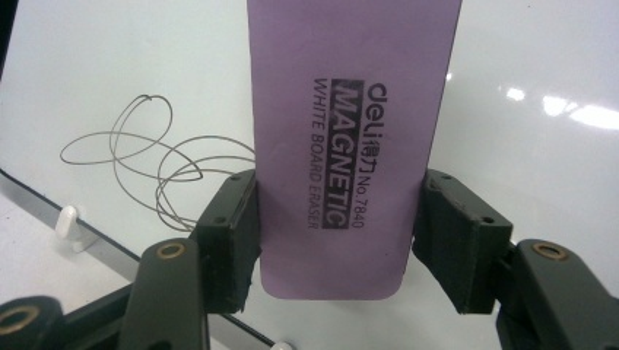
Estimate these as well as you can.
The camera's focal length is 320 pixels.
What is the depth value of point (139, 162)? In inches, please. Answer in JSON.
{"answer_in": 7.5}
Does point (98, 75) appear deeper in the image than point (549, 166)? Answer in JSON.
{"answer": true}
How far back from the lens is point (513, 172)? In inches, please. Answer in JSON.
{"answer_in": 4.8}
Quick one: depth of point (409, 105)? In inches, please. Answer in JSON.
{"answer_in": 3.2}
From where this photo was taken, how far away is point (22, 45)? In inches, please. Answer in JSON.
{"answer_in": 9.2}
